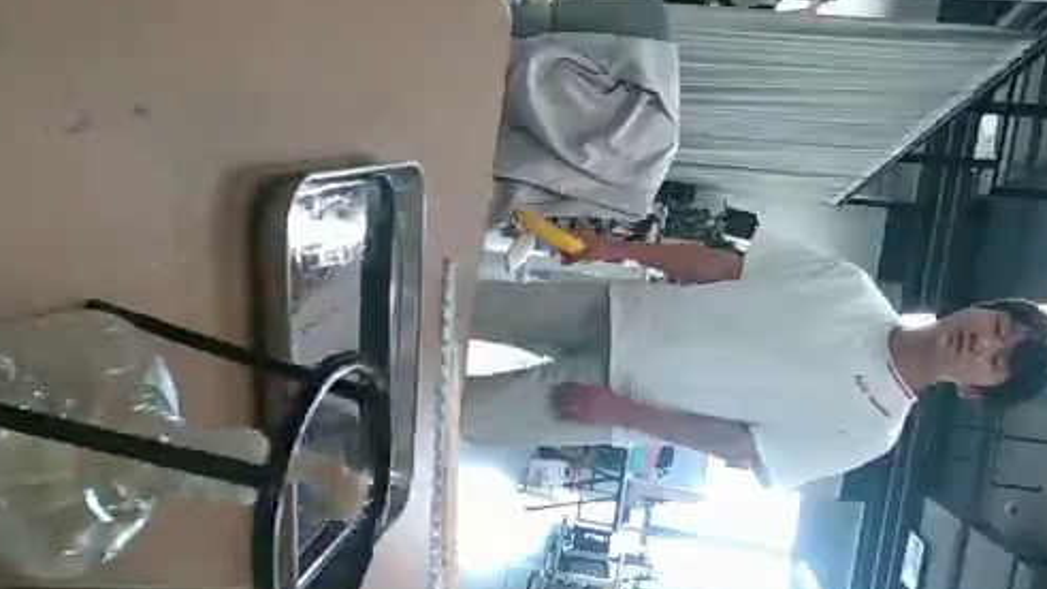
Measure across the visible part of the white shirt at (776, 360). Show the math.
Physical size ≈ 52.1 cm
Edge pixels: (652, 405), (895, 319)
Size in pixels = sqrt((895 - 652)^2 + (405 - 319)^2) = 258 px
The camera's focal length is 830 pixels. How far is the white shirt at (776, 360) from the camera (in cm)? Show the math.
Distance = focal length * physical size / size in pixels = 830 * 52.1 / 258 = 167.6 cm
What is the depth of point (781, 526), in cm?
627.7
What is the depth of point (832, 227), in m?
6.148
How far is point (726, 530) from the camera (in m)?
6.354
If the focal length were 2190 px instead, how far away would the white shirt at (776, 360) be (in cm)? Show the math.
Distance = focal length * physical size / size in pixels = 2190 * 52.1 / 258 = 442.2 cm
